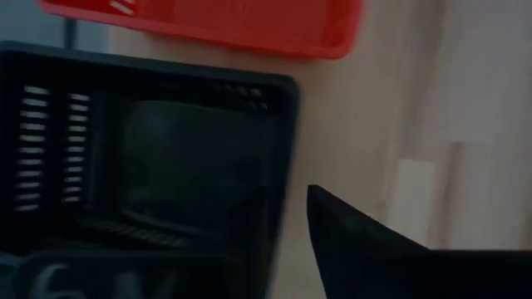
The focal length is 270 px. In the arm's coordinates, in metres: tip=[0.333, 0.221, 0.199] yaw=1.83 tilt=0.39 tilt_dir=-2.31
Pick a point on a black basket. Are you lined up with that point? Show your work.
Black basket: at (158, 166)
Where the gripper would land: (316, 164)
Offset right in the picture ≈ -0.165 m
Offset up in the picture ≈ -0.001 m
Picture right, in the arm's axes = (cos(yaw), sin(yaw)) = (cos(1.83), sin(1.83)) = (-0.256, 0.967)
Picture up, in the arm's axes = (-sin(yaw), cos(yaw)) = (-0.967, -0.256)
Move = offset right · picture right + offset up · picture up = -0.165 · (-0.256, 0.967) + (-0.001) · (-0.967, -0.256) = (0.043, -0.159) m
Target = tip + move = (0.333, 0.221) + (0.043, -0.159) = (0.376, 0.062) m
Distance to move = √(0.043² + (-0.159)²) = 0.165 m
Lined up (within 0.02 m)? 0.165 ≥ 0.02, so no
